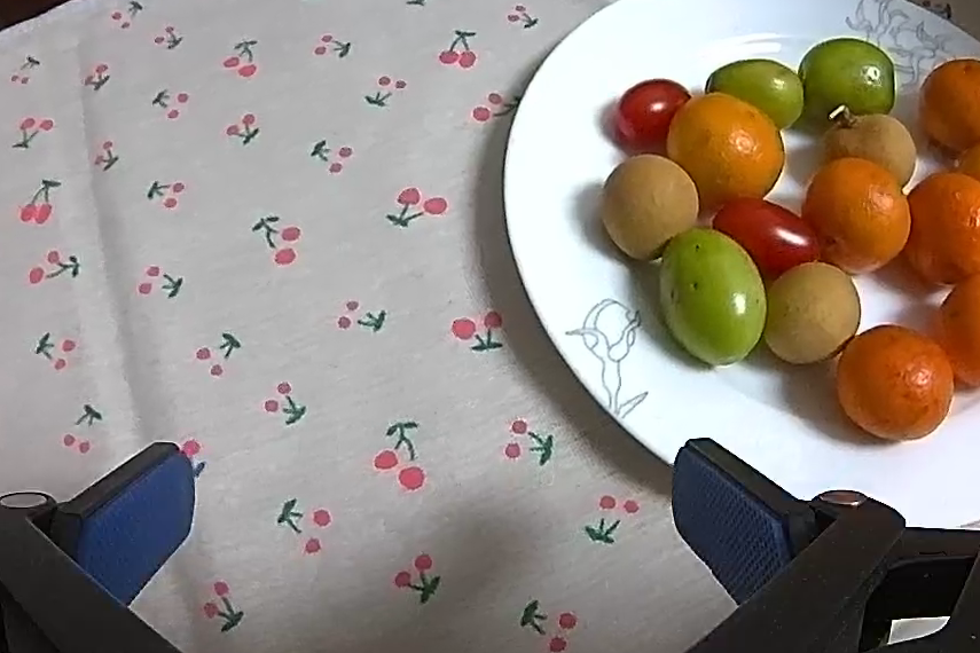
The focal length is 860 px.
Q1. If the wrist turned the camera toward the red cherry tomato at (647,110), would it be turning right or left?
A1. right

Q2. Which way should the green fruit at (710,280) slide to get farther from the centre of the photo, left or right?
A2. right

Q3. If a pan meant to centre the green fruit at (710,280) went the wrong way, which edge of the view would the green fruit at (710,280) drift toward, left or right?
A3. right

